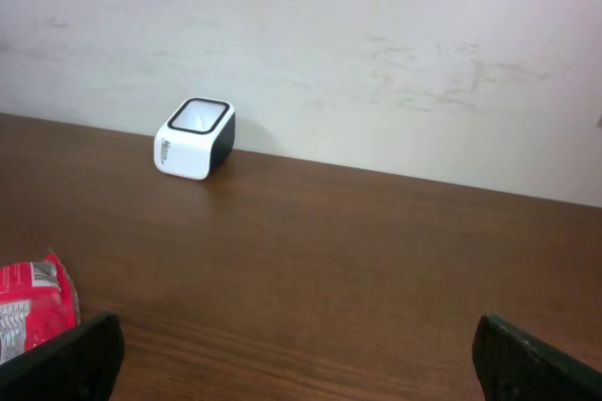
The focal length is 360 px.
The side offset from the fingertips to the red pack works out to 19.9 cm to the left.
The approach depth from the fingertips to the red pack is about 12.2 cm.
